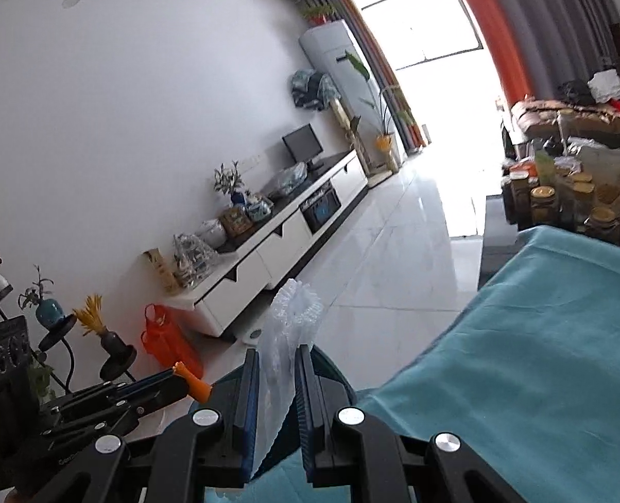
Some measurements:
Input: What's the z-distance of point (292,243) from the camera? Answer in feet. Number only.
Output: 6.8
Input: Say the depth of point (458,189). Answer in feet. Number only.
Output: 7.5
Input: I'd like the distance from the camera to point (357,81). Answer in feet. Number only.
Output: 9.8
